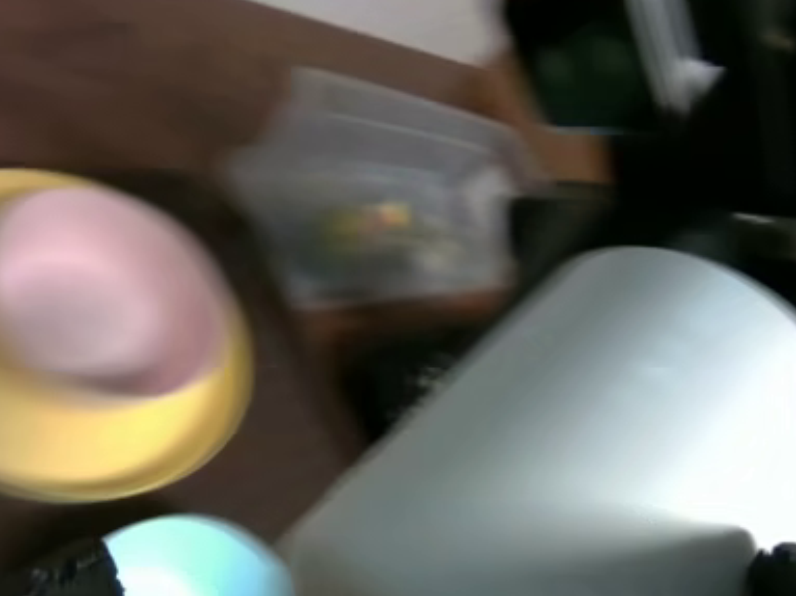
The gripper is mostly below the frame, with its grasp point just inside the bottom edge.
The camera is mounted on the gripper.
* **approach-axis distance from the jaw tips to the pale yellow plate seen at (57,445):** 19 cm.
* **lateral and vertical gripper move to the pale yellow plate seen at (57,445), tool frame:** Left by 18 cm and down by 11 cm.
